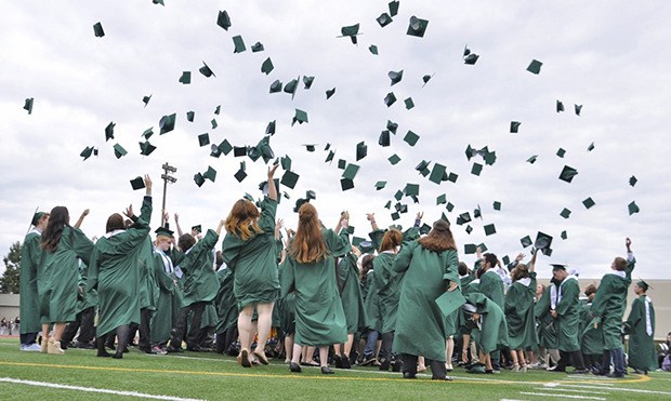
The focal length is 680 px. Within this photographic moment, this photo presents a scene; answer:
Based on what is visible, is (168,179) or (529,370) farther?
(168,179)

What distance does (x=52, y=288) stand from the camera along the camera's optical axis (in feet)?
27.6

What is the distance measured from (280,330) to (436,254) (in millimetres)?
4530

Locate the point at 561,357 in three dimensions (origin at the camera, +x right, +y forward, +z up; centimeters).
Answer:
(453, 1356, -315)

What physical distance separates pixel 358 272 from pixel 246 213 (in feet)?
9.05

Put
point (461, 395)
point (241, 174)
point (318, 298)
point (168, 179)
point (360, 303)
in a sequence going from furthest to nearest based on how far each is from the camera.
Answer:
1. point (168, 179)
2. point (241, 174)
3. point (360, 303)
4. point (318, 298)
5. point (461, 395)

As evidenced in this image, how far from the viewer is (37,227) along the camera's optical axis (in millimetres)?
8844

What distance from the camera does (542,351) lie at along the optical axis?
15.0 m

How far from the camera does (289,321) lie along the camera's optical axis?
10.0 metres

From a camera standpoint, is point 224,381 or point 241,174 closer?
point 224,381

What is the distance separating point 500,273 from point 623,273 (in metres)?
1.92

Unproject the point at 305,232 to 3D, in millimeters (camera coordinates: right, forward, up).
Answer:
(-341, 7738, -372)

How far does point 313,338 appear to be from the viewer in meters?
7.45

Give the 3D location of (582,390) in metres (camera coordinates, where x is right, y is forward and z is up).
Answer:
(2.58, 7.05, -1.99)

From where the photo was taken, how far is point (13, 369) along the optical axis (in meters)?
5.70

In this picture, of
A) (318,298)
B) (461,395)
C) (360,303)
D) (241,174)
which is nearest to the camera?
(461,395)

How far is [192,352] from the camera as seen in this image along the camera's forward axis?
35.9 feet

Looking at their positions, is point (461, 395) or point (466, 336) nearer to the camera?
point (461, 395)

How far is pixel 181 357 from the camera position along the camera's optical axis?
9.41 m

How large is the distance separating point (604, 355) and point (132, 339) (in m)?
7.76

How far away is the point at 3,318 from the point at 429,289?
59681 mm

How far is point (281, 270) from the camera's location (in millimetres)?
8922

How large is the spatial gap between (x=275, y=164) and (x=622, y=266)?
617cm
